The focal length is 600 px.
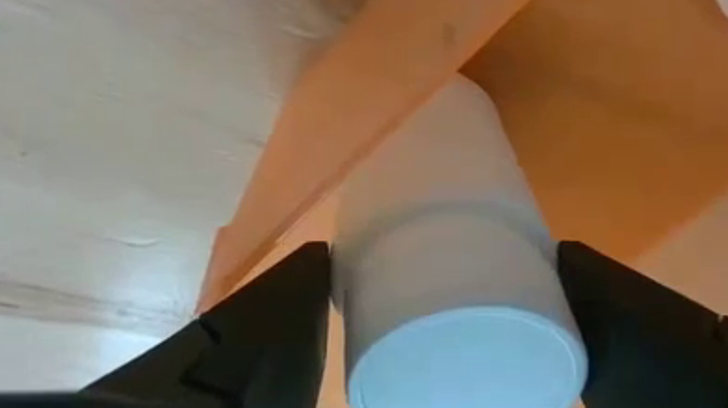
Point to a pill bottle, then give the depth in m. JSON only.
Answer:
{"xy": [446, 325], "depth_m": 0.082}

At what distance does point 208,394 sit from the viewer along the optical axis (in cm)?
5.9

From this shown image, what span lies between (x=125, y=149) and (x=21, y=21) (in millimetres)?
35

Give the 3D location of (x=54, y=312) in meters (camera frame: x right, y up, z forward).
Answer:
(-0.088, -0.031, 0.178)

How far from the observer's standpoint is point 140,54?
0.131 metres

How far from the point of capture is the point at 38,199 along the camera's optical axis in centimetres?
15.4

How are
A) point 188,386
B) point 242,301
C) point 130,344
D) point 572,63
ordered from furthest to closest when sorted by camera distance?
point 130,344 → point 572,63 → point 242,301 → point 188,386

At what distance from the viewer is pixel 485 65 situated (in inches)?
5.38

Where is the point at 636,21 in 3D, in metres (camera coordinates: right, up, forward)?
(0.062, 0.041, 0.131)

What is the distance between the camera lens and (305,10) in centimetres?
12.7

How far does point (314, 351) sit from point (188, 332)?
0.024 m

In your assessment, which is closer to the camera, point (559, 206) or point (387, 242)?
point (387, 242)

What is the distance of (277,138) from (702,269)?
13.8 centimetres

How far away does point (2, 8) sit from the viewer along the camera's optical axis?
0.406ft

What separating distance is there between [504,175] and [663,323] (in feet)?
0.128

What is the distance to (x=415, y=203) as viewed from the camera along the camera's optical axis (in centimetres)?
9.7

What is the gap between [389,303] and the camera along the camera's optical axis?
0.283 feet

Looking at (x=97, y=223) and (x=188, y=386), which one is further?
(x=97, y=223)
